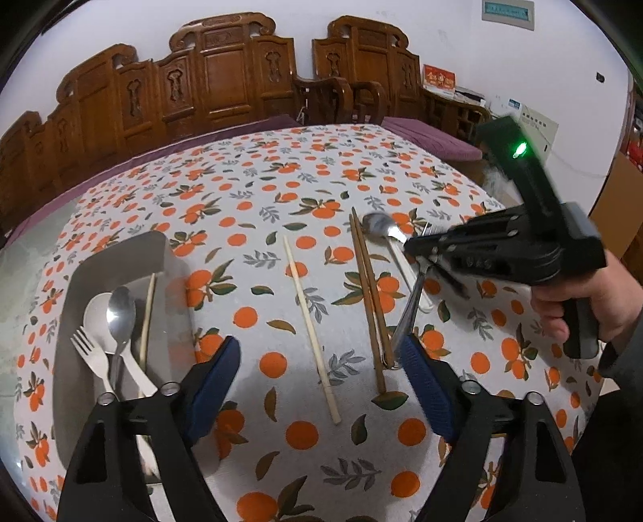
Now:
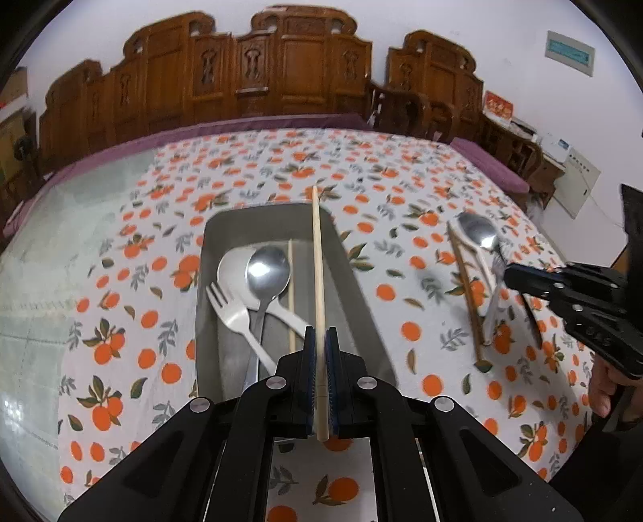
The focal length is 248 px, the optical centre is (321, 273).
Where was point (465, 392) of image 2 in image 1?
[358, 439]
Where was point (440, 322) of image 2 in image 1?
[319, 347]
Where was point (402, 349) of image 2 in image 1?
[257, 390]
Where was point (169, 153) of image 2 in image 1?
[88, 198]
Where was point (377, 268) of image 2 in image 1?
[240, 287]
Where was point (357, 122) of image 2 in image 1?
[286, 122]
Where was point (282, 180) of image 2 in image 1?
[169, 205]
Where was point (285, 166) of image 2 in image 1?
[177, 188]
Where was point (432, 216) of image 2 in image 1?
[331, 206]
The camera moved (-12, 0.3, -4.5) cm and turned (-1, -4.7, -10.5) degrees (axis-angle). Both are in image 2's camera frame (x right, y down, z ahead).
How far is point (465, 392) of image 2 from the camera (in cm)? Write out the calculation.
Match in image 1: (358, 439)
Lens distortion: too large to triangulate
Depth ≈ 18.2 cm
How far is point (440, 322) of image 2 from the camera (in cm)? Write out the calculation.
Match in image 1: (319, 347)
Lens distortion: too large to triangulate
Depth ≈ 23.0 cm
